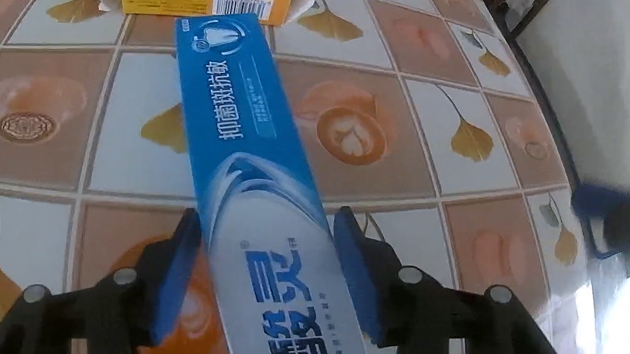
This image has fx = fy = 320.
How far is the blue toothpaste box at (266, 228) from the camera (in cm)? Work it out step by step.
Physical size ≈ 4.2 cm
Edge pixels: (204, 247), (324, 212)
Size in the image = √((324 − 204)² + (247 − 212)²) = 125 px
Distance from the camera = focal length × physical size ÷ size in the image = 320 × 4.2 ÷ 125 = 10.8 cm
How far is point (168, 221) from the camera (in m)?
0.14
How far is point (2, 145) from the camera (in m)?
0.13
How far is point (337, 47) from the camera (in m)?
0.22
